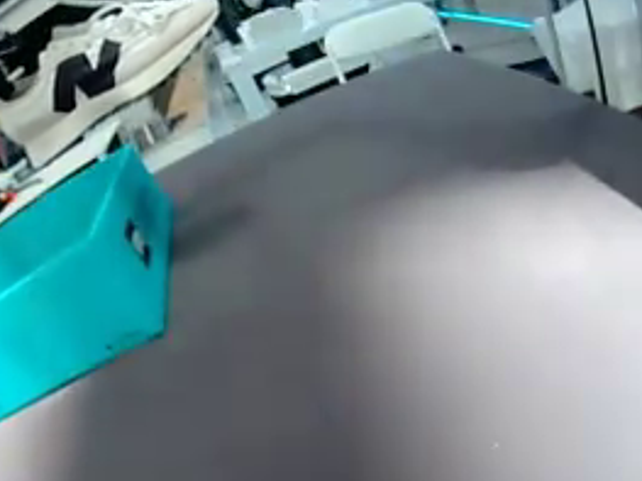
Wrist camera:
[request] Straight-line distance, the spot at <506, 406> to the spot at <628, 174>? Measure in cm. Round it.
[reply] Best guess: 32 centimetres.
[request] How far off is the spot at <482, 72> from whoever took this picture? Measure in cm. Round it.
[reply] Looks like 89 centimetres.
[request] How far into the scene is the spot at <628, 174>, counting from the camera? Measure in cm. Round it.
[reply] It's about 48 centimetres away.
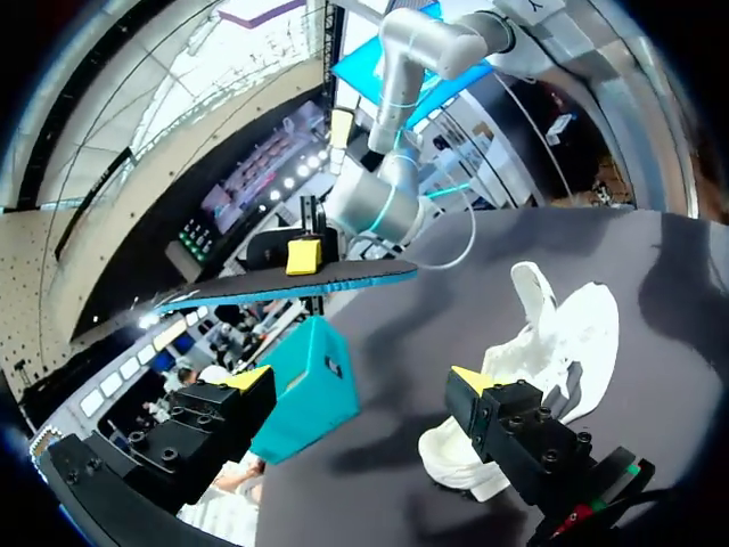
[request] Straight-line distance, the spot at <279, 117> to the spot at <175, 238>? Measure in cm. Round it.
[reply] Best guess: 436 centimetres.
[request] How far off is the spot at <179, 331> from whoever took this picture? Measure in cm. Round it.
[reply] Looks like 508 centimetres.
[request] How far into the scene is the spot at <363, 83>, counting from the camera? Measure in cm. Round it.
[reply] It's about 110 centimetres away.
